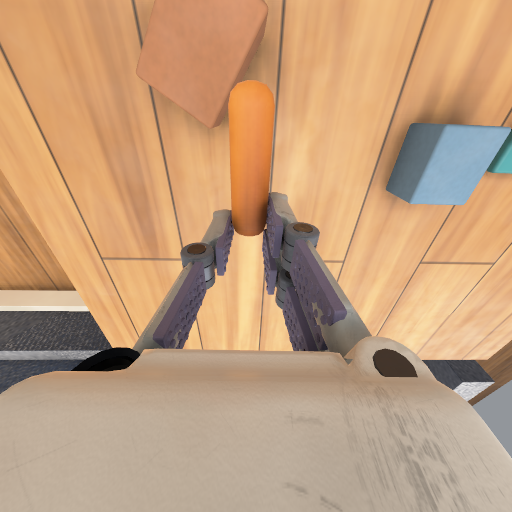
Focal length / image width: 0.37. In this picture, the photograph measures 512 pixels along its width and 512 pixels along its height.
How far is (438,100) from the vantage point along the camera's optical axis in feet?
0.671

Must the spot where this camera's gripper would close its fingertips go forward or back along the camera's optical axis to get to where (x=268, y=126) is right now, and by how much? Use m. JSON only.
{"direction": "back", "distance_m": 0.033}

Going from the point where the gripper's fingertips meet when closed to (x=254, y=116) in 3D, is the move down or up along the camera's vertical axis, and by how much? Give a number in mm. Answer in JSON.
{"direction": "up", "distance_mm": 49}

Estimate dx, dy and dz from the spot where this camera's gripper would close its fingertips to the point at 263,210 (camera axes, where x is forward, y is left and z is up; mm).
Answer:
(-9, -9, 14)

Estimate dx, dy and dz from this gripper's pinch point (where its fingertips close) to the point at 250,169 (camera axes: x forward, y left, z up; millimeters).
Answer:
(-25, -2, 31)

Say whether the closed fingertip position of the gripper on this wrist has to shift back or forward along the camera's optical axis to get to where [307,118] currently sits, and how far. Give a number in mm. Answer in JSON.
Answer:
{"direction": "forward", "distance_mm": 81}

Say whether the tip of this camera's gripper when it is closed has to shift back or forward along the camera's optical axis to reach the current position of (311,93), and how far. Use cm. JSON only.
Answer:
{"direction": "forward", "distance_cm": 6.9}

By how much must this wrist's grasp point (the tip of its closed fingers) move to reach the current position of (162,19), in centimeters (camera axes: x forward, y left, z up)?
(0.4, 5.6, 14.0)

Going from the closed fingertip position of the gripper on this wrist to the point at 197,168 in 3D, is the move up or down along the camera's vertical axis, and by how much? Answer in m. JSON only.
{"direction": "up", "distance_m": 0.087}

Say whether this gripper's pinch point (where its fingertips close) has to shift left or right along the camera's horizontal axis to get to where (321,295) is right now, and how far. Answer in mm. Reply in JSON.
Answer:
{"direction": "right", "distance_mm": 24}

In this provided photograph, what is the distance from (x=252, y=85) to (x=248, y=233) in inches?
2.78

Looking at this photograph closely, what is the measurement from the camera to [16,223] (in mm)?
1097

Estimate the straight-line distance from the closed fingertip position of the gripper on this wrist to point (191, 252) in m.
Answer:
0.046

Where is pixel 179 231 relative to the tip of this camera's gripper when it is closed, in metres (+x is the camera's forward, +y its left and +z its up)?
(0.150, 0.099, 0.020)

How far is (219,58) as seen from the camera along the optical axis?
0.144 metres

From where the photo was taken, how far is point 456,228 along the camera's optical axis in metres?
0.287

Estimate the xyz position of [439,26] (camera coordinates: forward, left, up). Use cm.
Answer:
(17.6, -15.6, 19.5)

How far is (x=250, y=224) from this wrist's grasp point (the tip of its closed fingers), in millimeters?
10

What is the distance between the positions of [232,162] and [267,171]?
19 mm

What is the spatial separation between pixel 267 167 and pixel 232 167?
0.018 m
